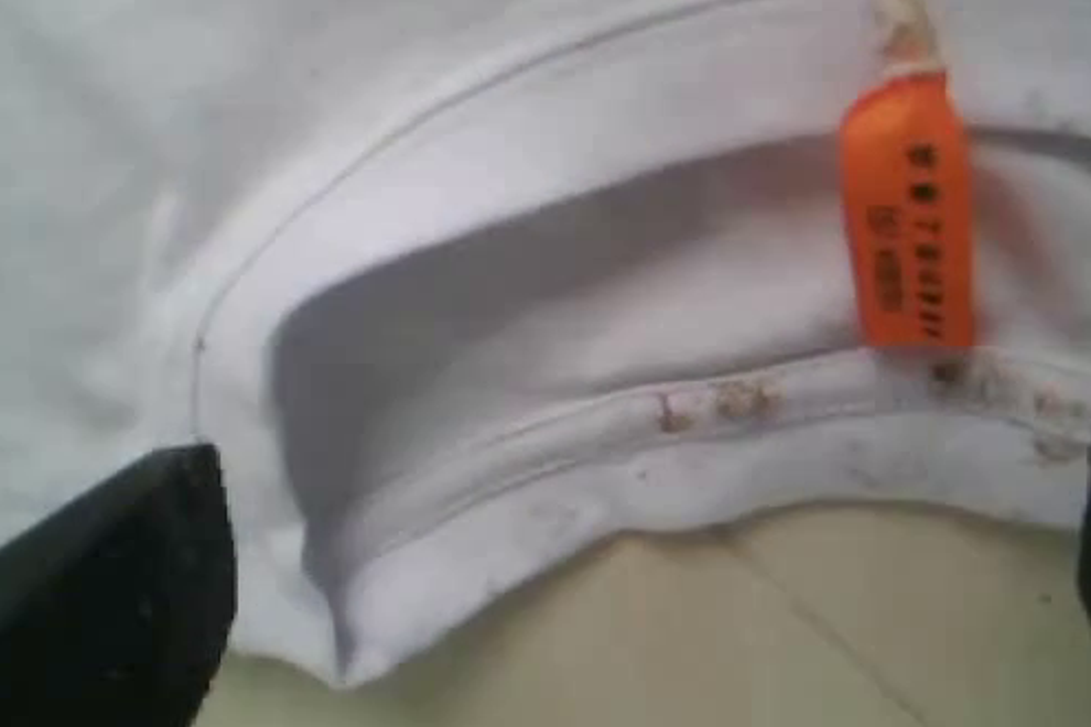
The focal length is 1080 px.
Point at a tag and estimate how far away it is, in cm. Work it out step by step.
Position in the image: (906, 186)
Edge pixels: (844, 215), (971, 207)
Apparent span = sqrt((971 - 844)**2 + (215 - 207)**2) = 127 px
True span ~ 1.4 cm
Depth = focal length * true span / apparent span = 1080 * 1.4 / 127 = 11.9 cm
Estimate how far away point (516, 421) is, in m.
0.167
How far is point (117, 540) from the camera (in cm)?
9.6
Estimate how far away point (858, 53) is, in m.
0.135
